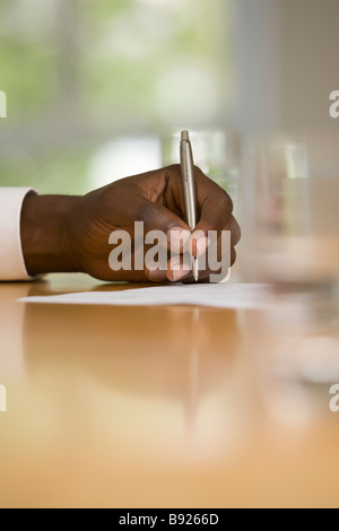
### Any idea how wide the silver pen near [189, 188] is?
1.0 cm.

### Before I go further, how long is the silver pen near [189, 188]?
13.7 cm.

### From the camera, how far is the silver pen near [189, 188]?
99.2 cm.

